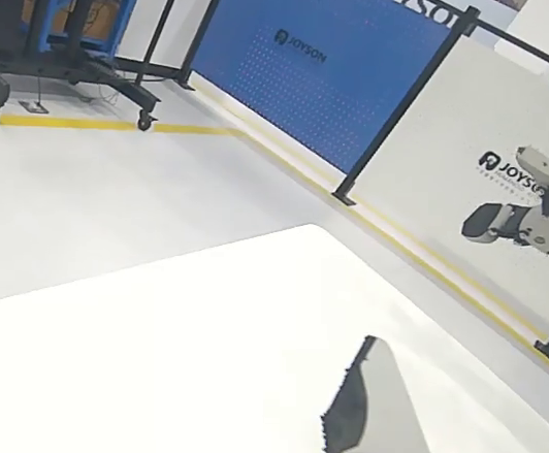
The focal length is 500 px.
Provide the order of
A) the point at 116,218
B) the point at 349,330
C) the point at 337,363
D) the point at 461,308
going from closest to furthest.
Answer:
the point at 337,363 → the point at 349,330 → the point at 116,218 → the point at 461,308

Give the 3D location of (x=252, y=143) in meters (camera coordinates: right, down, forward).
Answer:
(-0.153, -0.545, 3.554)

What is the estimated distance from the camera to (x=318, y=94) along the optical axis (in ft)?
11.775

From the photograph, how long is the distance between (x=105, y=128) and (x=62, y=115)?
22.8cm

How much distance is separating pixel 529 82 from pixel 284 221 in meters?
1.427

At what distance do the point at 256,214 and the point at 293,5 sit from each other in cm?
168.2

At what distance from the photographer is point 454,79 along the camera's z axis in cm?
324.5

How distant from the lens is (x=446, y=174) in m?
3.309

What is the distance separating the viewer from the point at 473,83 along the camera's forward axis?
3210 millimetres

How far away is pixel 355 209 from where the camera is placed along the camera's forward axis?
3.499 m

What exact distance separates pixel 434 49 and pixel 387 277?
4.311ft

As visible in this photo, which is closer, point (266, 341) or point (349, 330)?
point (266, 341)

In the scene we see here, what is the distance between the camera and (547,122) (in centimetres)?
307.9

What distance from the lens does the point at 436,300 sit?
2984 millimetres

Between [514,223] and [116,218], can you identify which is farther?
[116,218]

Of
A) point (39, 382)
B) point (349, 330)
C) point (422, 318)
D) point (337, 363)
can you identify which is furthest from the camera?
point (422, 318)

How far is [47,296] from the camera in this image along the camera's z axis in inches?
15.71

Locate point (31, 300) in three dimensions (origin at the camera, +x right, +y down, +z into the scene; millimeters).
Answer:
(-199, 58, 383)

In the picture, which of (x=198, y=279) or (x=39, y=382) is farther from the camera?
(x=198, y=279)

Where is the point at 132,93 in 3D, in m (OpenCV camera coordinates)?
(-0.768, -0.755, 2.815)

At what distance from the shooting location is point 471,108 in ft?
10.583

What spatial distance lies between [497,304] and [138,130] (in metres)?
2.215

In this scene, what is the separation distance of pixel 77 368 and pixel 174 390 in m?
0.088
